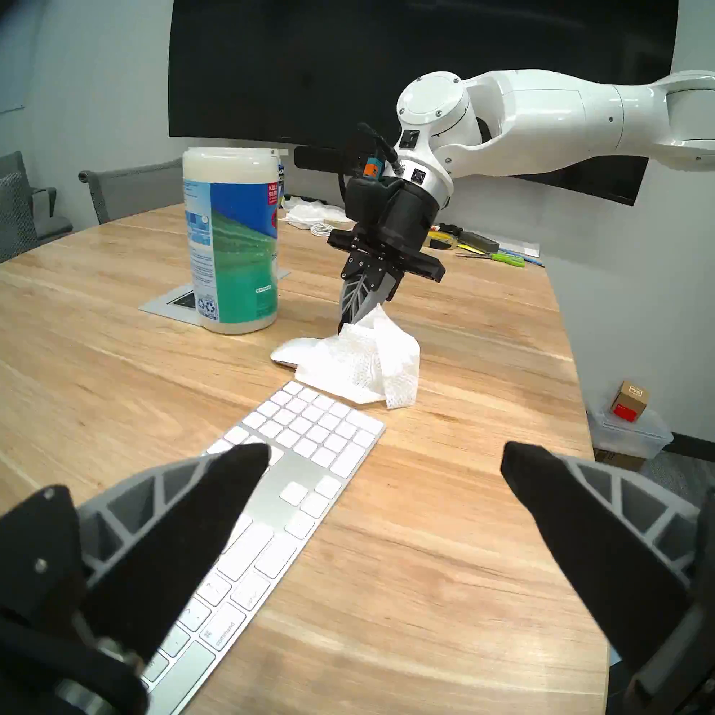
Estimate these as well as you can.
From the image, the width of the tall wipe canister is estimated at 102 mm.
The length of the tall wipe canister is about 216 mm.
From the viewpoint of this photo, the white keyboard is 310 mm away.
